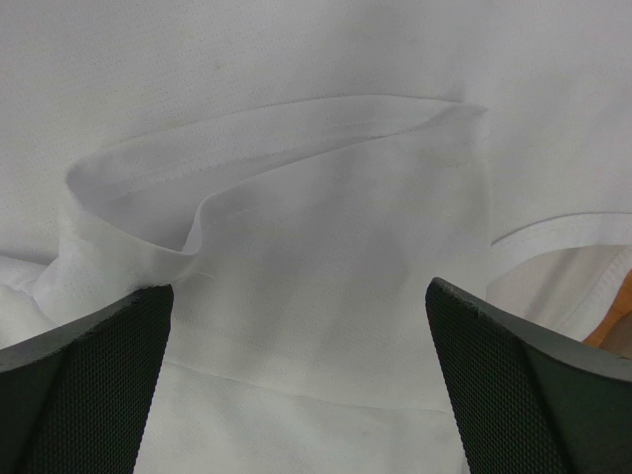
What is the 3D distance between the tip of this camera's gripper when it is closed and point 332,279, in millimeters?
27

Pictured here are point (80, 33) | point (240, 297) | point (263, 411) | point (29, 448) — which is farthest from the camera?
point (263, 411)

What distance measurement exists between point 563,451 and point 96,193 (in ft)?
0.477

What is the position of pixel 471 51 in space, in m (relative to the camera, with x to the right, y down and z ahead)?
(0.060, -0.071, 0.163)

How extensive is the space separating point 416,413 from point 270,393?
0.246 ft

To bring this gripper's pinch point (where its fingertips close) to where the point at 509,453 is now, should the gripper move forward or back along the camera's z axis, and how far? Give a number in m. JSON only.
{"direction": "back", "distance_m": 0.058}

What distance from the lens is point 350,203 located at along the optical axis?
16.7cm

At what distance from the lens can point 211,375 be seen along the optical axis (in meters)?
0.174

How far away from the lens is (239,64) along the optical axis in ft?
0.470

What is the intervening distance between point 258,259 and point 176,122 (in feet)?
0.189

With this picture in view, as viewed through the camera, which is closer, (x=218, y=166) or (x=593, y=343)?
(x=218, y=166)

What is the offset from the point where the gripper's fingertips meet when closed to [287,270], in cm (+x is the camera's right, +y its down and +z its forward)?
(-0.6, -0.3, 1.7)

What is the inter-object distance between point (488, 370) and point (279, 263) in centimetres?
8.7

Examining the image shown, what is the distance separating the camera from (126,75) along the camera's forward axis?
13.5cm

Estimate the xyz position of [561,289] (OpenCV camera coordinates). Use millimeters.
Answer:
(119, 25, 208)

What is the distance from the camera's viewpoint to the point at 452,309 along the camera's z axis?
12.5cm

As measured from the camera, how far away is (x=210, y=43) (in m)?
0.139

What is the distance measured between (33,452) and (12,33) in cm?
12.0

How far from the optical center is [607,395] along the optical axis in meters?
0.062

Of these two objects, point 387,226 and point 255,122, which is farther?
point 387,226

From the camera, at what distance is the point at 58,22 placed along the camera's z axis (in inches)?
4.98

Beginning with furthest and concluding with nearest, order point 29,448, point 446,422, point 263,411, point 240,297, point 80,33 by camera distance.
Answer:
point 446,422
point 263,411
point 240,297
point 80,33
point 29,448

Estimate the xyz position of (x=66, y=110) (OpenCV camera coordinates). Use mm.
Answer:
(-81, -41, 134)

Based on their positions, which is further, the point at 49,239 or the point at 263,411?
the point at 263,411

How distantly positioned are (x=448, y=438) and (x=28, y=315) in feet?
0.653

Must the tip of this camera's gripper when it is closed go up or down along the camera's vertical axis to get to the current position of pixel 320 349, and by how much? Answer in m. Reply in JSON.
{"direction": "down", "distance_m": 0.031}

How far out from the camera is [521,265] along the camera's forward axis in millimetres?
198
